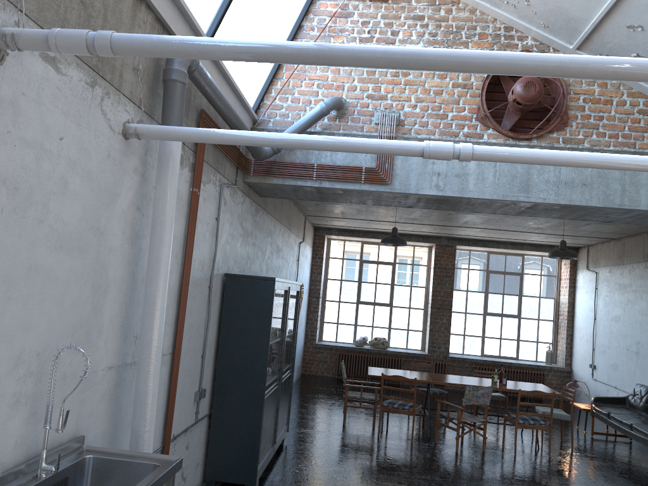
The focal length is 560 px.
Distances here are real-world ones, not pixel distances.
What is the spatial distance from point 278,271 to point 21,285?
283 inches

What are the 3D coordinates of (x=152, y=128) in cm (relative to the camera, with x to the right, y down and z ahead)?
(-109, -73, 355)

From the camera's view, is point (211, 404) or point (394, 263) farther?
point (394, 263)

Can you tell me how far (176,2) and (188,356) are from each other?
9.99 ft

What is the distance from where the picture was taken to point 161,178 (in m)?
3.75

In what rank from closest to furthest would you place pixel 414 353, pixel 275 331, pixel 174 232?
pixel 174 232, pixel 275 331, pixel 414 353

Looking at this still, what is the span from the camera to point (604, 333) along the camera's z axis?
40.5 ft

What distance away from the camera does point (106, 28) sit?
3243mm

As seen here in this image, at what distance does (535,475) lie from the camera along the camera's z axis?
24.6 feet

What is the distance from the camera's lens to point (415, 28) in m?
6.87

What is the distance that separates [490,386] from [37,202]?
24.1 ft

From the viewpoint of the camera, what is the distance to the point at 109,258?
3.51m

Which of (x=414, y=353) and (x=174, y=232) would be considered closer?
(x=174, y=232)

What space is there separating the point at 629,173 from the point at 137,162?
5.41 m

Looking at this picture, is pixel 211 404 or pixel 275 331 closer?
pixel 211 404

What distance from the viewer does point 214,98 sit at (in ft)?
15.3

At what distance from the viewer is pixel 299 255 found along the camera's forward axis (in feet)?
39.8

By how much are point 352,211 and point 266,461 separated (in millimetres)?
6187

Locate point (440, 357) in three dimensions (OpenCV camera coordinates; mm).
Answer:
(3015, 2950, 14493)

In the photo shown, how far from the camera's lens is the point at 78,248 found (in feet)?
10.3

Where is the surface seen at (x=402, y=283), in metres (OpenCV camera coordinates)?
(2.18, 1.11, 15.52)

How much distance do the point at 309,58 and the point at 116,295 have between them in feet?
7.27

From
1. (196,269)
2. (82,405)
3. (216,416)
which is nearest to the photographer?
(82,405)
